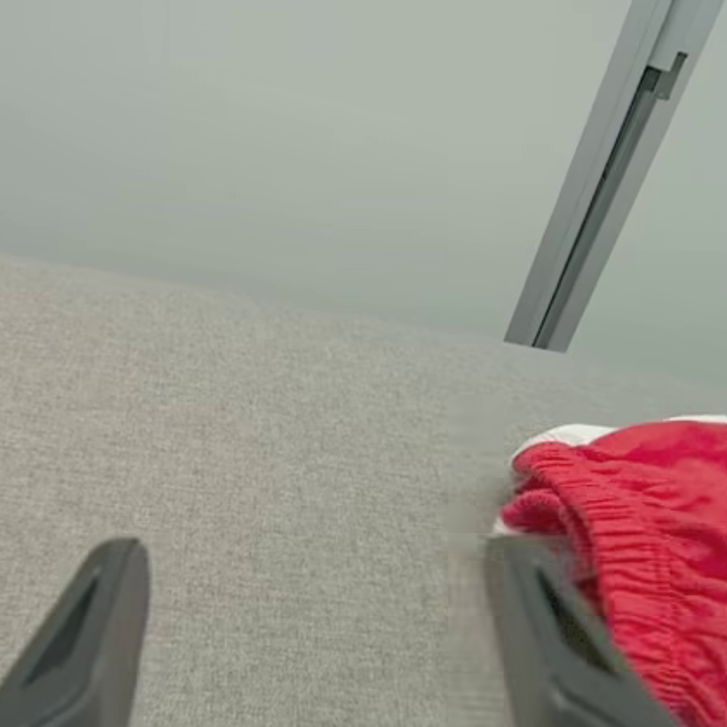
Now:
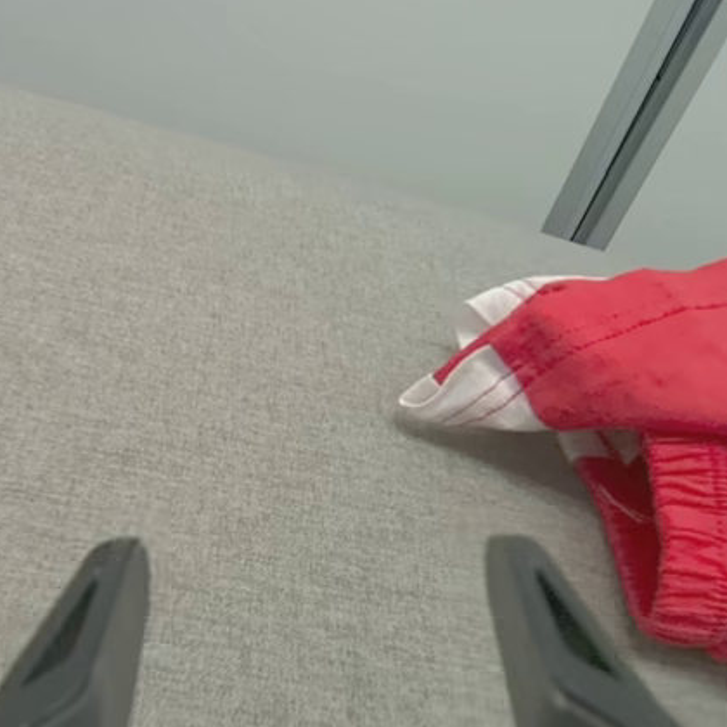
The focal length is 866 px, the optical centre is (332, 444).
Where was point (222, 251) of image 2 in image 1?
[202, 405]
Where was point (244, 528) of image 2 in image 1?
[235, 682]
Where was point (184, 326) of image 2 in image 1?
[170, 485]
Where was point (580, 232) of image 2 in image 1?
[550, 326]
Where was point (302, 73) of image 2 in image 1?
[271, 204]
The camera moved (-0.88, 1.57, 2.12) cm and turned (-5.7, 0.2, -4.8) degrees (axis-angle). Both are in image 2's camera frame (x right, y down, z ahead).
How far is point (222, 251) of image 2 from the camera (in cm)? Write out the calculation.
Same point in image 1: (202, 405)
Lens distortion: small
Corrected for the turn = (202, 405) rotated by (5.7, -0.2, 4.8) degrees = (205, 307)
Parallax in y = 307 - 251 = 56 px
Pixels from centre = 307 - 444 = -137 px
Depth = (focal length * move down - pixels from centre * move ahead) / parallax = (866 * 1.57 - (-137) * 2.12) / 56 = (1359.62 - (-290.44)) / 56 = 1650.06 / 56 = 29.5 cm
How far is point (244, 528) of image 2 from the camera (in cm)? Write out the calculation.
Same point in image 1: (235, 682)
Lens distortion: small
Corrected for the turn = (235, 682) rotated by (5.7, -0.2, 4.8) degrees = (218, 583)
Parallax in y = 583 - 528 = 55 px
Pixels from centre = 583 - 444 = 139 px
Depth = (focal length * move down - pixels from centre * move ahead) / parallax = (866 * 1.57 - 139 * 2.12) / 55 = (1359.62 - 294.68) / 55 = 1064.94 / 55 = 19.4 cm
